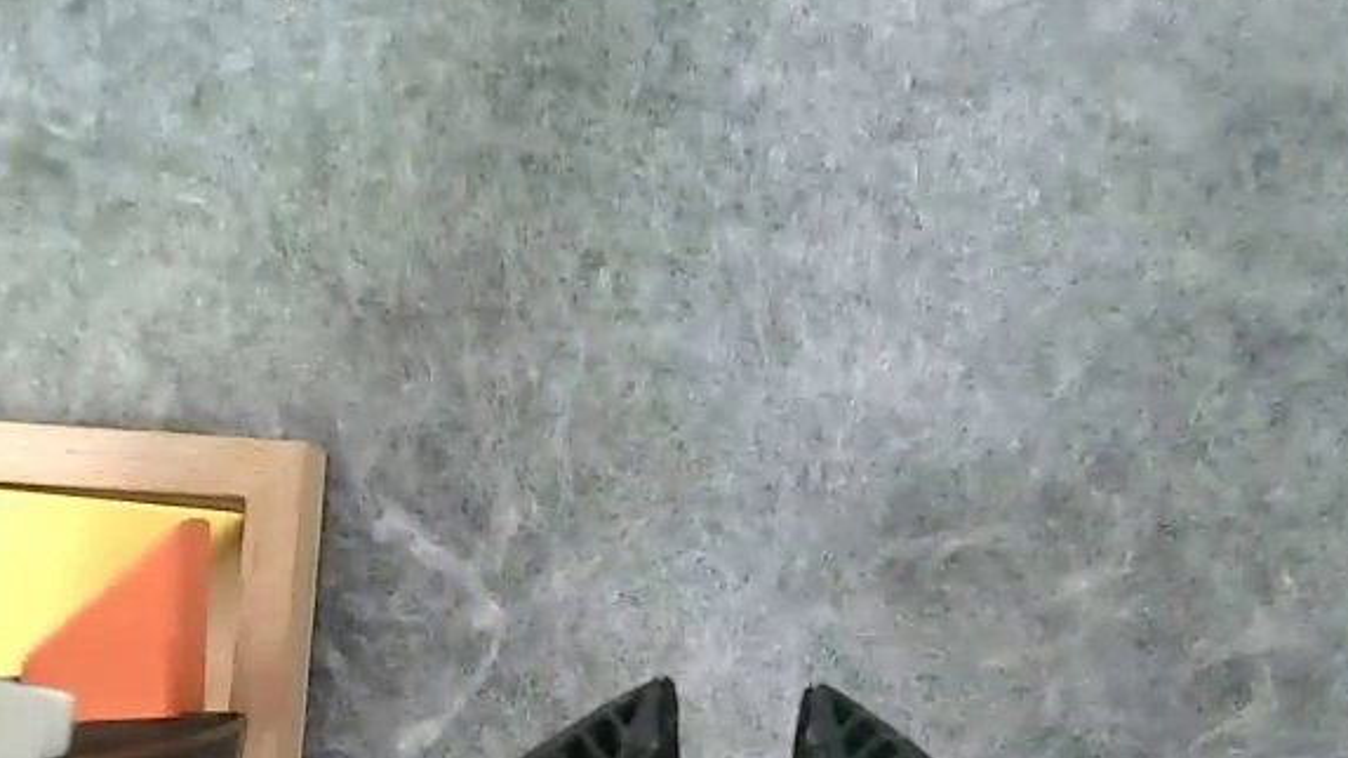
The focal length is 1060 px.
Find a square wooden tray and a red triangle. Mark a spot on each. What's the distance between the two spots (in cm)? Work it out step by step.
Square wooden tray: pixel (269, 481), depth ≈ 18.8 cm
Red triangle: pixel (128, 655), depth ≈ 17.6 cm
Gap in the image plane ≈ 3.4 cm
Depth gap = 18.8 − 17.6 = 1.2 cm
Total distance = √(gap in the image plane² + depth gap²) = √(3.4² + 1.2²) = 3.6 cm
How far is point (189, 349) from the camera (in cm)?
19.8
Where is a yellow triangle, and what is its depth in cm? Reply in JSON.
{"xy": [62, 549], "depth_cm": 18.7}
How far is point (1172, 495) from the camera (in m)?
0.191
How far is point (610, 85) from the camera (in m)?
0.199
